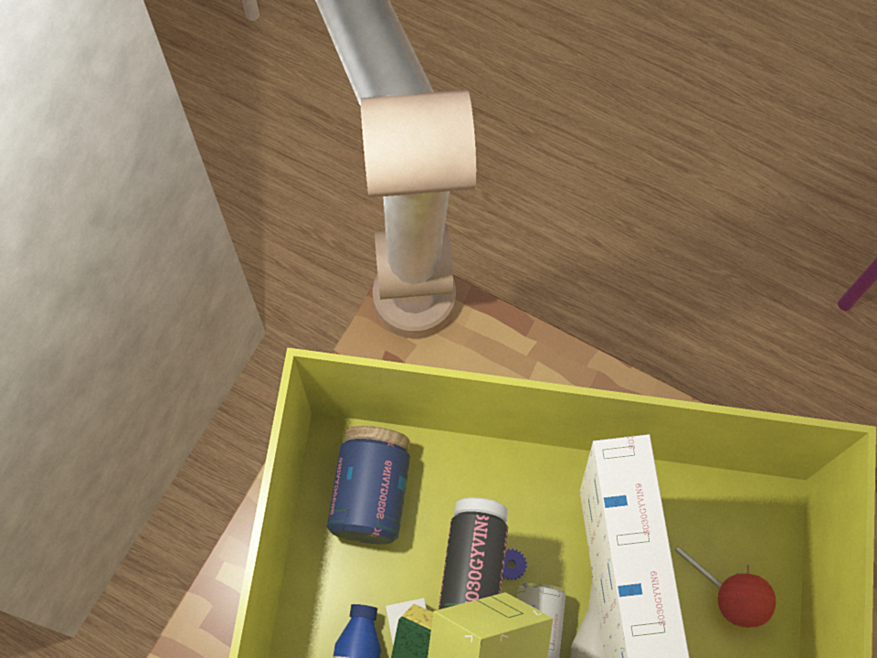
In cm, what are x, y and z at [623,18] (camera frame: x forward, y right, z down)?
(257.2, 38.4, -64.4)

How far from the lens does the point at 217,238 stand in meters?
1.865

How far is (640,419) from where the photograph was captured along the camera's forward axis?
1307mm

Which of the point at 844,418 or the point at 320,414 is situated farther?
the point at 844,418

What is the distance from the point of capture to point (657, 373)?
7.593ft

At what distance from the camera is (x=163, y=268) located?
1.724 m

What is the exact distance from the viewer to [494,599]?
3.958 feet

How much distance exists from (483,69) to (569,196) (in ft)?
1.081

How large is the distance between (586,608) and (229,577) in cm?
40.5

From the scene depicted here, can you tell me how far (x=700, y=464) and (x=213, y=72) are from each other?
1.482 meters

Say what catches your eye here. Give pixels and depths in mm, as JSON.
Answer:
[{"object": "jar", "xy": [370, 485], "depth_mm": 1358}, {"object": "gear", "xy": [518, 567], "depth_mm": 1402}]

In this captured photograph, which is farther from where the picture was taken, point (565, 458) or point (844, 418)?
point (844, 418)

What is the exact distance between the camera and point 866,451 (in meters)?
1.242

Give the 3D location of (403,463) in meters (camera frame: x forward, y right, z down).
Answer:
(1.387, -0.039, 0.151)

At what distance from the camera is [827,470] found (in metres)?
1.369

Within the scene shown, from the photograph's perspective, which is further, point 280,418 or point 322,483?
point 322,483

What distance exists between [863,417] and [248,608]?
4.821 ft

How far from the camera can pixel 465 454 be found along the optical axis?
1454mm
